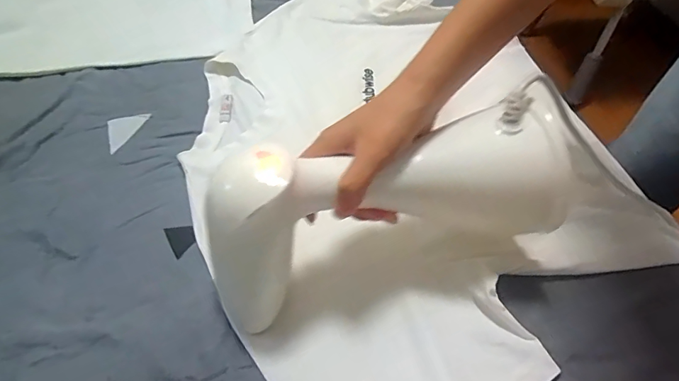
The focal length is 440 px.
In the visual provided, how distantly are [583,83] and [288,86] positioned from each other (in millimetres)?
1150

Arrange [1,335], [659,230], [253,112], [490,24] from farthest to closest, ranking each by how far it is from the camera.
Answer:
[253,112] → [659,230] → [1,335] → [490,24]

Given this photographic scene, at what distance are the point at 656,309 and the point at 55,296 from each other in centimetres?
51.1

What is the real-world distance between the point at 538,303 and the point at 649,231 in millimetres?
142

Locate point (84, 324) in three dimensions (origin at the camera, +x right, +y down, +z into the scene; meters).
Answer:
(-0.208, 0.110, 0.358)

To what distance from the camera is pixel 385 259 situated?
0.397 metres

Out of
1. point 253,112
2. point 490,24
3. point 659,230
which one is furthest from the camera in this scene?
point 253,112

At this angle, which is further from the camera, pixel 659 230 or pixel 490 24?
pixel 659 230

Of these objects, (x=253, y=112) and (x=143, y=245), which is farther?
(x=253, y=112)

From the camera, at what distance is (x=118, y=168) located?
1.615 ft

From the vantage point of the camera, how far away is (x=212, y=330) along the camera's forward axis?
35.8 centimetres

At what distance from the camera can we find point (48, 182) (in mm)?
478

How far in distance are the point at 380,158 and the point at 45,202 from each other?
1.218ft

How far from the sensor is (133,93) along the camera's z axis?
59.4 cm

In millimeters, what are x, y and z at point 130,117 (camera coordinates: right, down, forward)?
(-264, -91, 552)

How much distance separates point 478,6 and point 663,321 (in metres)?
0.295

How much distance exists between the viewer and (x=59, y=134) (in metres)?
0.530

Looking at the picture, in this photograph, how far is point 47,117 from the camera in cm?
55.0

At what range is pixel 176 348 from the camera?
0.348 metres

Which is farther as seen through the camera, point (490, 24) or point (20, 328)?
point (20, 328)

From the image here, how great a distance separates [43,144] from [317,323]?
403 millimetres

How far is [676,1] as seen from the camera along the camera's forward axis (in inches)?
46.38

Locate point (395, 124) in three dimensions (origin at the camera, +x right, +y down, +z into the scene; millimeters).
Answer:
(39, -46, 304)
